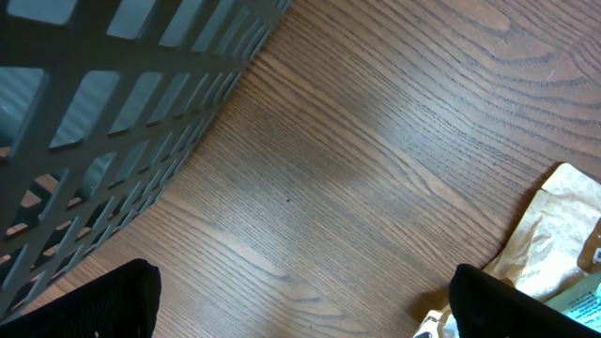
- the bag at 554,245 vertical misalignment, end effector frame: down by 9.7 cm
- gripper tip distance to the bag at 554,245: 26.8 cm
